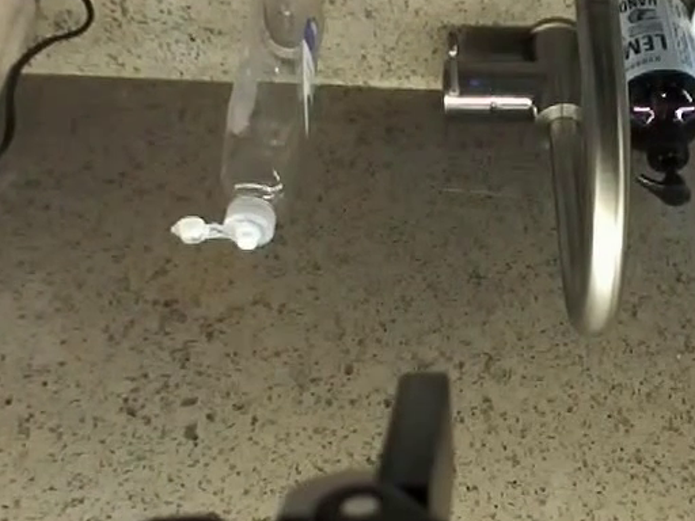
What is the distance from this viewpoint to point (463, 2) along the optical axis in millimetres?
817

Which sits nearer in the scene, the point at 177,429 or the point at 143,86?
the point at 177,429

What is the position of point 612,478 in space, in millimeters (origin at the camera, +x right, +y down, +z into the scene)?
(173, 144, 632)

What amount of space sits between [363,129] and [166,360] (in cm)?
26.0

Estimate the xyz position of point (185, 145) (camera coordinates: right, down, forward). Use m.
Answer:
(-0.125, -0.091, 0.846)

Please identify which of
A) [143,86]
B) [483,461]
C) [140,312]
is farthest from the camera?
[143,86]

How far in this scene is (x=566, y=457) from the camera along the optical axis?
25.33 inches

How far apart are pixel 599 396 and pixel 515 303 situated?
98mm

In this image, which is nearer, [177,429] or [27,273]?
[177,429]

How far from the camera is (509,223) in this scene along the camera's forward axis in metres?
0.776

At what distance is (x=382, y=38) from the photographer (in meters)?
0.850

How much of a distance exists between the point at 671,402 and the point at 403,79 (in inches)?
14.76

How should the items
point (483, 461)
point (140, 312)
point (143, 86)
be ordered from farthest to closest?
point (143, 86), point (140, 312), point (483, 461)

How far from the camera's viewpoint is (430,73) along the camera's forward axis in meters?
0.873

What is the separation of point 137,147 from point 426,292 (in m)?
0.272

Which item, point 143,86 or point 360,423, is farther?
point 143,86

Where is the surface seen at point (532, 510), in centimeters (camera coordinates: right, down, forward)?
(11.7, 16.1, 62.1)

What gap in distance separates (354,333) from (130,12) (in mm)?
331

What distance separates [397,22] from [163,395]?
0.357 meters

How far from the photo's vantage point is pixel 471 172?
0.812 meters

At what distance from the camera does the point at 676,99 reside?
675 millimetres

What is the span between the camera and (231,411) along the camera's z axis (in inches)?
27.09

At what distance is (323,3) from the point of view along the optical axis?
0.833 meters
